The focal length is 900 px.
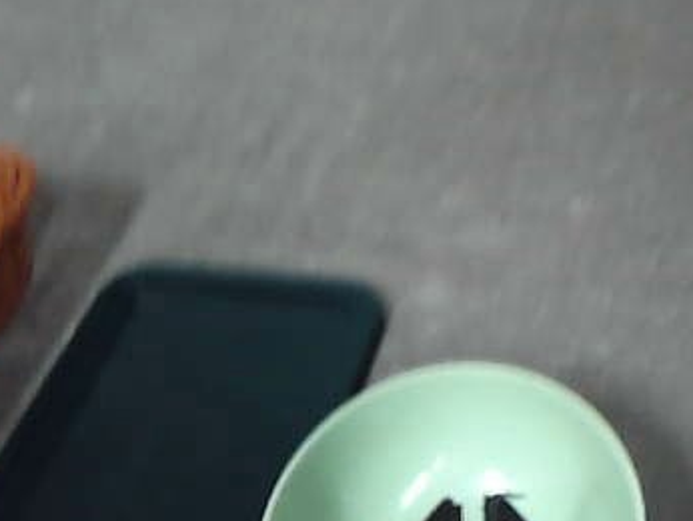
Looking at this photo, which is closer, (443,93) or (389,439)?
(389,439)

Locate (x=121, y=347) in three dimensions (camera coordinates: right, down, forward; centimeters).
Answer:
(-11.3, 4.5, 47.9)

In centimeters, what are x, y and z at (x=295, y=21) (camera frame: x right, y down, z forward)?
(-3.4, -16.4, 64.5)

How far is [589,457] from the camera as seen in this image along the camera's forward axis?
0.321 metres

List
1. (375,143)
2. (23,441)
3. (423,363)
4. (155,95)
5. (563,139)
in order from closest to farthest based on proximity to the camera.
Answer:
(423,363) < (23,441) < (563,139) < (375,143) < (155,95)

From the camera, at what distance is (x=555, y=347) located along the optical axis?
406mm

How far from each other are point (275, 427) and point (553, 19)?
1.036 ft

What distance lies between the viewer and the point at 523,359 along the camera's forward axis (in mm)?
407

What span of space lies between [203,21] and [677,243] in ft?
1.301

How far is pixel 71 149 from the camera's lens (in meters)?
0.616

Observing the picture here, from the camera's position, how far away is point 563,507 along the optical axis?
34.0 cm

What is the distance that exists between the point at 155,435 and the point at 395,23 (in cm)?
31.9

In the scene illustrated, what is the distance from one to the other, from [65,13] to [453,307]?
453 millimetres

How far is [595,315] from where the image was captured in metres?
0.410

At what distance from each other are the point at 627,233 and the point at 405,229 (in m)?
0.117

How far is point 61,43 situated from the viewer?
0.711 meters

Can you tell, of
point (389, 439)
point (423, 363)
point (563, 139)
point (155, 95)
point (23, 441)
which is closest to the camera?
point (389, 439)

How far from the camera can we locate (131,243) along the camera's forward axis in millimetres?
538

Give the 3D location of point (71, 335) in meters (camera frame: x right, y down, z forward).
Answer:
(-0.142, 0.040, 0.499)

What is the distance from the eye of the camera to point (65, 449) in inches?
17.53

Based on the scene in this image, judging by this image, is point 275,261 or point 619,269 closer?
point 619,269

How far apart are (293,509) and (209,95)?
0.345 metres
